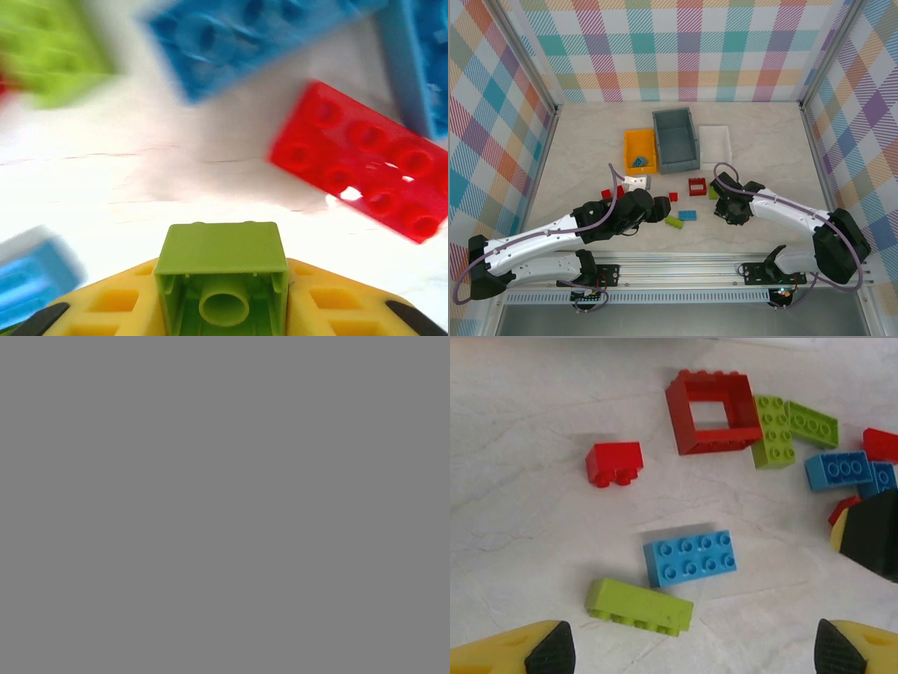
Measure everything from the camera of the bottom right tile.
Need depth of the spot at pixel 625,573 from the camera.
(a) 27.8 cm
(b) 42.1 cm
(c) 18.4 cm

a

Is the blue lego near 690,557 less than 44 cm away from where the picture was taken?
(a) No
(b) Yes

b

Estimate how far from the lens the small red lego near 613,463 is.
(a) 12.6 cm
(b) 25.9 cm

b

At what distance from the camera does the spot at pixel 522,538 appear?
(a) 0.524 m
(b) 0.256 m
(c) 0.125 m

b

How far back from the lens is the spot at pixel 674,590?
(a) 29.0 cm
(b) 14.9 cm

a

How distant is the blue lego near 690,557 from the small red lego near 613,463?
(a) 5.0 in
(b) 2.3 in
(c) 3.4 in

c

